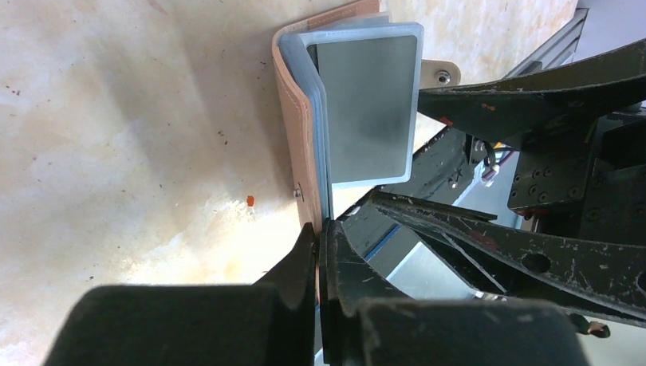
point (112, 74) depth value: 0.123 m
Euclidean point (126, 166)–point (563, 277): 0.170 m
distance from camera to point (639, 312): 0.103 m
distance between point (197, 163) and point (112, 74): 0.051 m
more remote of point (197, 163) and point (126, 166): Point (197, 163)
